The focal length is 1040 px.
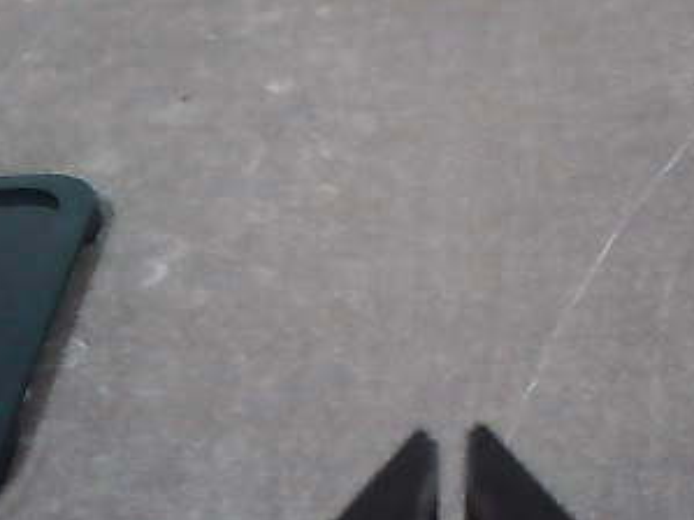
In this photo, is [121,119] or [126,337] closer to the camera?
[126,337]

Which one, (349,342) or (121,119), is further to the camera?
(121,119)

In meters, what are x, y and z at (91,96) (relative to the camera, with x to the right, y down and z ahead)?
(-0.109, -0.071, 0.459)

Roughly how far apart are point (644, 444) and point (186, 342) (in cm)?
13.8

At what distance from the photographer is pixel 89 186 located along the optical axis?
386 mm

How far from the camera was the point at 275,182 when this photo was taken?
0.396m

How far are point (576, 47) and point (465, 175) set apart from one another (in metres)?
0.127

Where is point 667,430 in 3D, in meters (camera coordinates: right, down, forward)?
(0.087, 0.046, 0.280)

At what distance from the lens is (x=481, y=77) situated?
0.456 meters

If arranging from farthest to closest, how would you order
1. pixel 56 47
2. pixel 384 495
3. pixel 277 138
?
pixel 56 47 → pixel 277 138 → pixel 384 495

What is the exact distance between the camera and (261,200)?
15.18 inches

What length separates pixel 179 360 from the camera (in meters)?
0.317

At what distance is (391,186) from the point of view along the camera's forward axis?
1.274 feet

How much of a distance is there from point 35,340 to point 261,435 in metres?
0.078

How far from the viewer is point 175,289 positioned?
34.5cm

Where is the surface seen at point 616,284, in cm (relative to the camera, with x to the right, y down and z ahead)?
(8.7, 0.8, 33.3)

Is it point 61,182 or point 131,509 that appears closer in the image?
point 131,509

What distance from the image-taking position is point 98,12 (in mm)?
534

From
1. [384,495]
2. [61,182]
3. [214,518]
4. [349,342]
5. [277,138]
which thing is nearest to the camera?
[384,495]

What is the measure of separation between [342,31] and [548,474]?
0.293 meters

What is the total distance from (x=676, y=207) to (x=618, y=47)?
138mm

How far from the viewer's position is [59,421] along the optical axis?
0.984 ft
